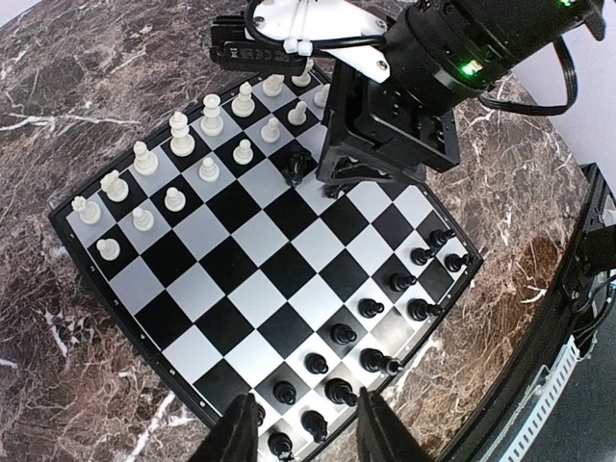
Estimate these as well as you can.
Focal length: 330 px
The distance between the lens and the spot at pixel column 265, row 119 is 272 mm.
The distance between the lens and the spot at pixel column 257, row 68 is 160 mm.
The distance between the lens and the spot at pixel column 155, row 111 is 269 mm.
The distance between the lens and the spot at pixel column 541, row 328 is 317 mm.
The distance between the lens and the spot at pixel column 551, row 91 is 433 mm.
